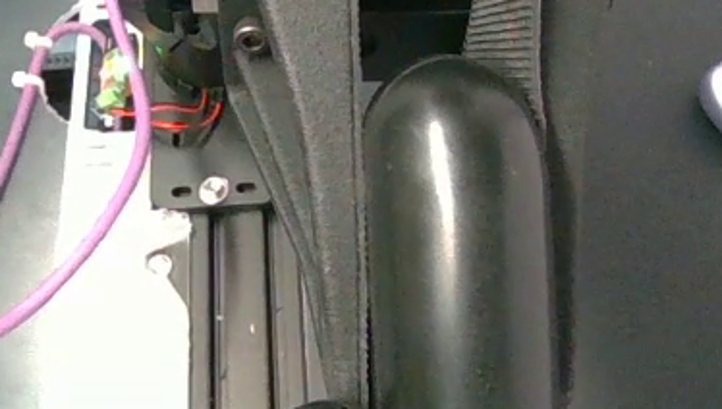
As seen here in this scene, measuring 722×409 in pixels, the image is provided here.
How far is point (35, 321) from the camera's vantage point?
0.44 meters

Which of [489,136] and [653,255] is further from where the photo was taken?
[653,255]

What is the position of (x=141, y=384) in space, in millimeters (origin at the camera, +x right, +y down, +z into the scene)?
(-109, 88, 426)

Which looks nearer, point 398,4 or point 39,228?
point 398,4

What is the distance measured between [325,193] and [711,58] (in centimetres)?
46.1

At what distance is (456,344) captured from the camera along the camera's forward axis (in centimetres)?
10.7

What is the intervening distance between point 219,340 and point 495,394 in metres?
0.35

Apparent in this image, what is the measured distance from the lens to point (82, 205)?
46.1cm

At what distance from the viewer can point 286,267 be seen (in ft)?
1.48

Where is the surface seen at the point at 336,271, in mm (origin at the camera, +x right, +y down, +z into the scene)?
(-3, 9, 119)

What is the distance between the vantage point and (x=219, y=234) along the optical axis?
0.46 m

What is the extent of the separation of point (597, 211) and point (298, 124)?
37.8cm

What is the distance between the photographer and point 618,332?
17.59 inches

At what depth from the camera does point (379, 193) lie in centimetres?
11.5

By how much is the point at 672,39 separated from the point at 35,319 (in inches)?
15.96

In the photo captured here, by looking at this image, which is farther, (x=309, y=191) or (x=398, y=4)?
(x=398, y=4)

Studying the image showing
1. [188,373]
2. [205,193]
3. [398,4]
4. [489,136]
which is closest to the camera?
[489,136]

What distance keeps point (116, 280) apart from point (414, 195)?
14.31 inches

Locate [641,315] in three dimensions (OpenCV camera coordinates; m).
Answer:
(0.148, 0.057, 0.451)

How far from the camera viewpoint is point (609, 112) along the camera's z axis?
0.50 m

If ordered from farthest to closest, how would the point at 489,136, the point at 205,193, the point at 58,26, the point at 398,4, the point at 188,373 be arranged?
the point at 58,26 > the point at 205,193 > the point at 188,373 > the point at 398,4 > the point at 489,136

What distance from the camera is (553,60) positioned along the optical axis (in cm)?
11.9

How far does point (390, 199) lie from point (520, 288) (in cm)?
2.0
